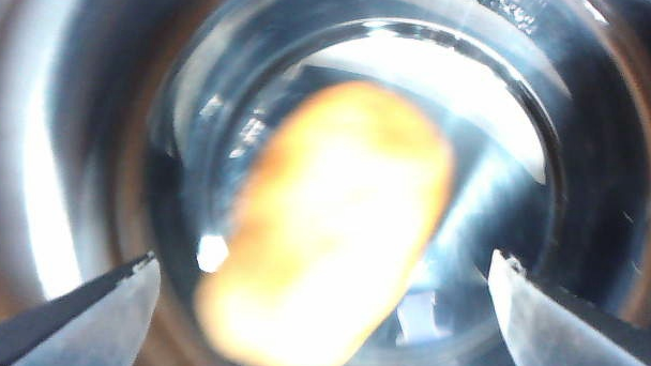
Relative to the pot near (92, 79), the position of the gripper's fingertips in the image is lower.
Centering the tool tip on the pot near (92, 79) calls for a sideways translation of 3.1in to the left.
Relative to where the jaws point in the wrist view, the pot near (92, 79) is 1.7in up.
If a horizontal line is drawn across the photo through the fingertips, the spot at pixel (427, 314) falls below it.
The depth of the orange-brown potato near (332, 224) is 6.5in.
